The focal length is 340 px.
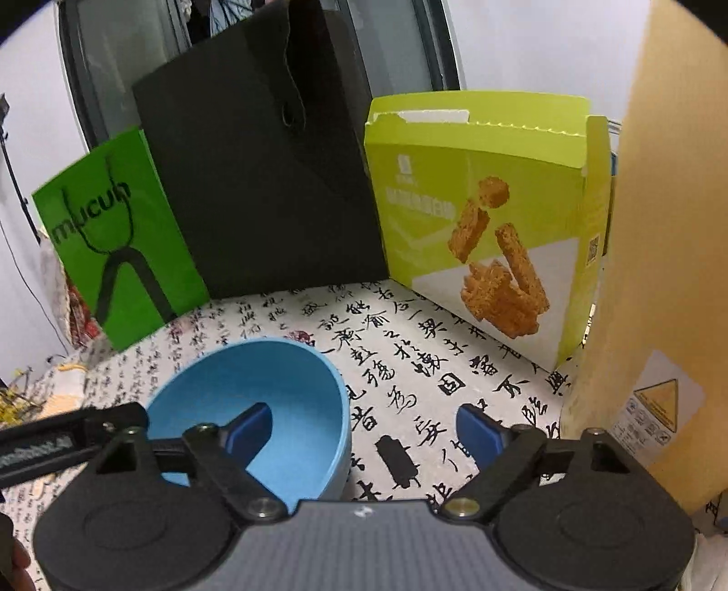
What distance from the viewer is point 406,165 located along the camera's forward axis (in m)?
0.260

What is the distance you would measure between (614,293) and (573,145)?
8.5 centimetres

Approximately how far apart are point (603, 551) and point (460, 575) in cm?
2.5

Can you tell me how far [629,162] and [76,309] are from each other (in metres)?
1.082

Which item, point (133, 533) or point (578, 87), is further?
point (578, 87)

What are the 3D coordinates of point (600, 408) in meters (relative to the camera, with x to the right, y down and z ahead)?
(0.118, 0.040, 0.136)

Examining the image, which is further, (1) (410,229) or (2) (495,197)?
(1) (410,229)

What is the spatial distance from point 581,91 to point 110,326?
265.7 centimetres

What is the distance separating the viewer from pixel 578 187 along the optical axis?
0.481 ft

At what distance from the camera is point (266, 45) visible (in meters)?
0.229

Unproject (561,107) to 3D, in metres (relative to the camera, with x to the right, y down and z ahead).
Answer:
(0.112, -0.126, 0.137)

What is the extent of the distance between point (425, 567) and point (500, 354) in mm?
249

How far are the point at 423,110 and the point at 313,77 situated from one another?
0.117 m

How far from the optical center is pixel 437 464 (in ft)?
0.674

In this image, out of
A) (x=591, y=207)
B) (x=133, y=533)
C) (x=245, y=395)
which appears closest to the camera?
(x=133, y=533)

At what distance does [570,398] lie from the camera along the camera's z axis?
0.188 m

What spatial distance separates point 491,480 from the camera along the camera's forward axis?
0.064 m

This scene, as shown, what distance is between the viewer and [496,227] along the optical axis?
215 millimetres

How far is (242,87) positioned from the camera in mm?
261

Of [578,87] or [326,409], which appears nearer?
[326,409]

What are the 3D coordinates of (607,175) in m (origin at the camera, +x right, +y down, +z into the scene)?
(0.151, -0.095, 0.153)

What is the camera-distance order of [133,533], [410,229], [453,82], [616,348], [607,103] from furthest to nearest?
[453,82] > [607,103] > [410,229] > [616,348] > [133,533]

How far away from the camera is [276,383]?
23.4 centimetres
